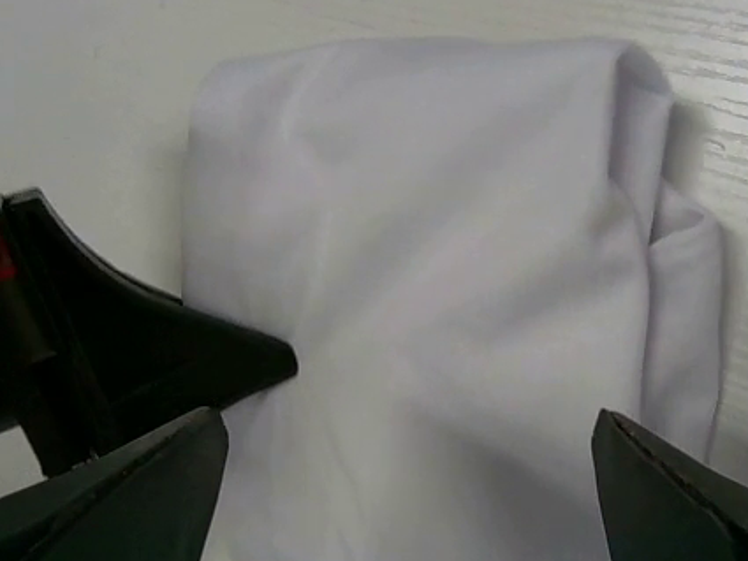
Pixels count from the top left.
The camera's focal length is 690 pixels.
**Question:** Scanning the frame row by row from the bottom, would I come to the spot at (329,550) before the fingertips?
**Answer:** yes

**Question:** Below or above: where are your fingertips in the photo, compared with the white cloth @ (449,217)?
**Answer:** below

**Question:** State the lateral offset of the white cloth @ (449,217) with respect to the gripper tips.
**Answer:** 1.0 centimetres to the right

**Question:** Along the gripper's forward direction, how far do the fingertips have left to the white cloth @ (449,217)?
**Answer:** 11.2 centimetres

